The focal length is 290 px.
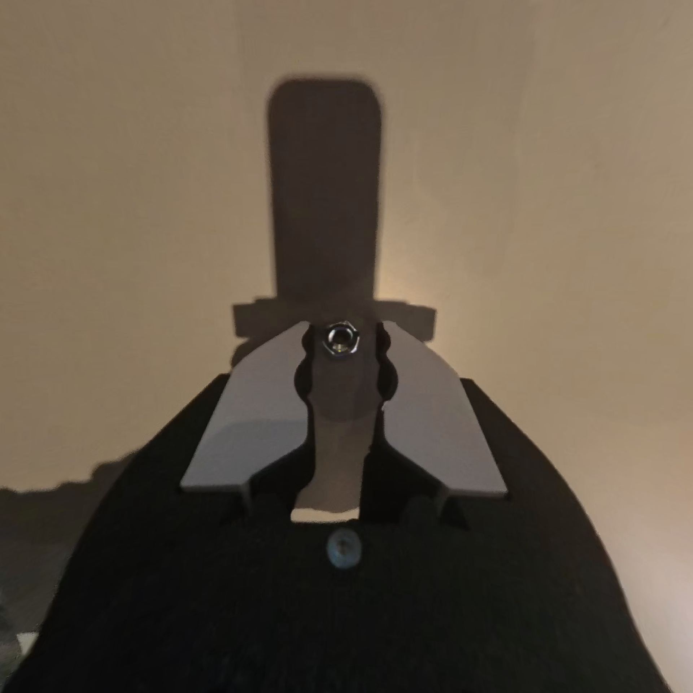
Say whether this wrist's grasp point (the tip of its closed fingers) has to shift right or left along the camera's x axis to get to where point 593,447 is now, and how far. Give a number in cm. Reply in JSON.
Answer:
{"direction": "right", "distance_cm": 14.4}

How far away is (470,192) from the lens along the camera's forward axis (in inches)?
5.13

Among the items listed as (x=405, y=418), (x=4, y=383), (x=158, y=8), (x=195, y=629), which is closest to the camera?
(x=195, y=629)

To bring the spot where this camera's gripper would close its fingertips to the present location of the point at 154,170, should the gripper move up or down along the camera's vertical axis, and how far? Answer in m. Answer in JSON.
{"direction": "up", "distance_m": 0.068}

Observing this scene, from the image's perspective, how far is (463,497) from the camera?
61mm

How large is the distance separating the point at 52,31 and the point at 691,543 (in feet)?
1.412

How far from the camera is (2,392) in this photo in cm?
15.7

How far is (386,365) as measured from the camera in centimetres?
10.0

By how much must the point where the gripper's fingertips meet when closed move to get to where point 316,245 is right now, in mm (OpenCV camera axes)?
(-14, -38, -7)

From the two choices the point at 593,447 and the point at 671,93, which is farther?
the point at 593,447

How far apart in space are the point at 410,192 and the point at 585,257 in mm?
90

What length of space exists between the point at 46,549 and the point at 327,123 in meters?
0.302

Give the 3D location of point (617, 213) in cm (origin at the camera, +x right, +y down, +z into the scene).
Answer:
(12.4, -6.1, 13.3)

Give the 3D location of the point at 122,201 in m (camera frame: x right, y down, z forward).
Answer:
(-0.101, -0.065, 0.131)

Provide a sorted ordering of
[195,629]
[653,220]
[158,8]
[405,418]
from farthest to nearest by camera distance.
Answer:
[653,220]
[158,8]
[405,418]
[195,629]

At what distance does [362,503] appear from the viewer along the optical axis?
18.0 cm

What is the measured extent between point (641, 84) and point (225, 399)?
20.0cm

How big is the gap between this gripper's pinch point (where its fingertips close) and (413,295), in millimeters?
37

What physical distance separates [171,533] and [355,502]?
14.6 cm

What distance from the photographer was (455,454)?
69mm

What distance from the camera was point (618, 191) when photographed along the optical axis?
0.130 metres

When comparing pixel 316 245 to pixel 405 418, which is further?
pixel 316 245

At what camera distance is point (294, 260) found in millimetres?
139

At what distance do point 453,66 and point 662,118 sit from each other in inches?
3.59

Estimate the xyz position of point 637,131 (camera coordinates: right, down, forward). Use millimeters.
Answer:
(123, -91, 123)

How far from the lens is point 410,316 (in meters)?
0.147

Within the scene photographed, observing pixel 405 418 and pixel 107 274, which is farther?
pixel 107 274
